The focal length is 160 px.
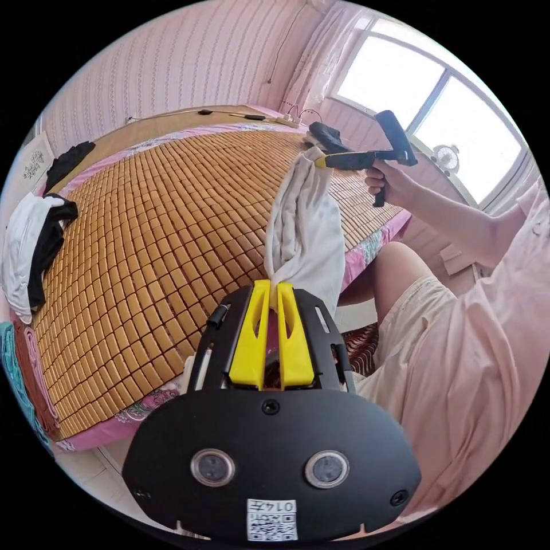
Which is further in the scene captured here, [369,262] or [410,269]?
[369,262]

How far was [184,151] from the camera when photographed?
484mm

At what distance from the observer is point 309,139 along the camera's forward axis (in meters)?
0.729

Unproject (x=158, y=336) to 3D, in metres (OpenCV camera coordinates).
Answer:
(-0.211, 0.100, 0.231)

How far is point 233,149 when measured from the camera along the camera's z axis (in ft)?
1.816

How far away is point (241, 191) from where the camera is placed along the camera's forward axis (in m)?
0.440

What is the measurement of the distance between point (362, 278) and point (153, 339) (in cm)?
67.7

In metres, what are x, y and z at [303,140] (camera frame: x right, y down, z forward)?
(0.169, -0.872, 0.777)

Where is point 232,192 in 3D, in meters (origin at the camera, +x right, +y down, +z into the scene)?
(-0.131, -0.258, 0.430)

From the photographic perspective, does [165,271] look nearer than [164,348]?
No

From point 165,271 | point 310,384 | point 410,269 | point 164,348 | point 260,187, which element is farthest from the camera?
point 260,187

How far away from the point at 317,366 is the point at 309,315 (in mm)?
31

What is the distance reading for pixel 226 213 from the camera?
0.387 metres

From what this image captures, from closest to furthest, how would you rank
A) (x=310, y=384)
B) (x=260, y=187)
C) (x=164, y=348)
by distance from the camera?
(x=310, y=384) < (x=164, y=348) < (x=260, y=187)

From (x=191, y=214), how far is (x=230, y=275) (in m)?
0.203

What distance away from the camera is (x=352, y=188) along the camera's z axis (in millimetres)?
642

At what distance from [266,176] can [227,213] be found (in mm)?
246

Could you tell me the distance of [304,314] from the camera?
9.1 cm

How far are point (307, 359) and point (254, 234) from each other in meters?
0.344

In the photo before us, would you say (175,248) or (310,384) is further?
(175,248)

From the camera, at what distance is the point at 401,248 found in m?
0.452

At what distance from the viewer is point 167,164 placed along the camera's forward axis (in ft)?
1.412

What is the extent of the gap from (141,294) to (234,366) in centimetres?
30.8
